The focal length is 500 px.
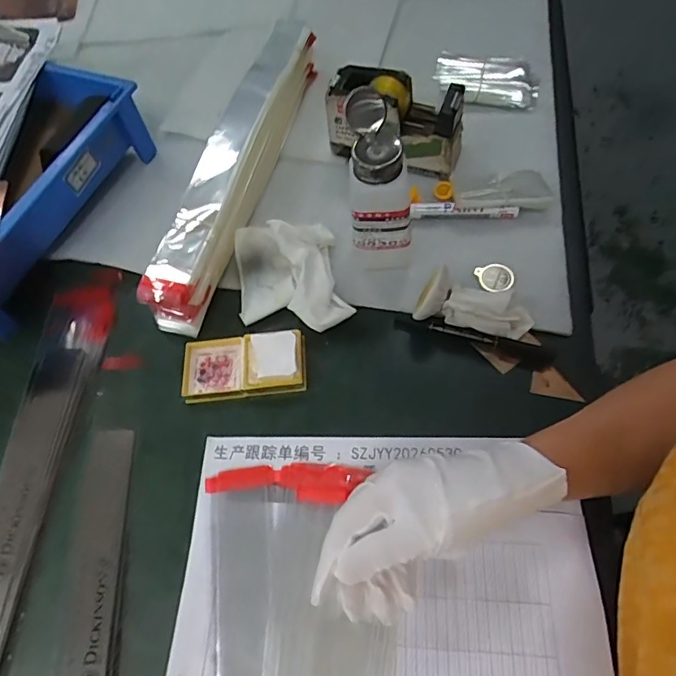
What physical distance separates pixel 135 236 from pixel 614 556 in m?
0.582

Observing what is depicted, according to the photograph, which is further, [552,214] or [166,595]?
[552,214]

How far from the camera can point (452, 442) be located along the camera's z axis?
39.9 cm

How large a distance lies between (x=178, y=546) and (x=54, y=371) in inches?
8.06

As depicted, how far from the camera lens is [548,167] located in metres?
0.578

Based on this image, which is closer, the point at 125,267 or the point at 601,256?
the point at 125,267

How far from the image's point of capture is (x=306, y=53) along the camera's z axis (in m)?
0.582

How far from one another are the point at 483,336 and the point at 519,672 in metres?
0.242

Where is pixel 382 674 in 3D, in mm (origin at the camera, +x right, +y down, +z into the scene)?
(29, 224, 333)

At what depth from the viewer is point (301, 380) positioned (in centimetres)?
42.7

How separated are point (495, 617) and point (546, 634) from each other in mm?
33

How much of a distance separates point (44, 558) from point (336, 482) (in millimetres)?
233

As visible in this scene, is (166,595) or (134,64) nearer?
(166,595)

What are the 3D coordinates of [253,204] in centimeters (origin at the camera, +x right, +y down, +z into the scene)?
(-8.6, -13.6, 50.9)

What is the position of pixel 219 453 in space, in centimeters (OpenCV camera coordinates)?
(-9.8, 9.6, 41.6)

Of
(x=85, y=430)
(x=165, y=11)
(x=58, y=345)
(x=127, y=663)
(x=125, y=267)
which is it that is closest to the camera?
(x=127, y=663)

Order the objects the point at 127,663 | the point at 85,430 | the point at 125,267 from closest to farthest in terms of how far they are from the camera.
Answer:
the point at 127,663, the point at 85,430, the point at 125,267

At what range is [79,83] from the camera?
0.545 m

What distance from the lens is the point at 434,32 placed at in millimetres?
696

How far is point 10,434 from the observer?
0.444 m

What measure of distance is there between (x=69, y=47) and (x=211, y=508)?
0.661 metres

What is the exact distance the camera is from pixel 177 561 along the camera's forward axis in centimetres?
37.7

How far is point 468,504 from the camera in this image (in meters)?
0.285
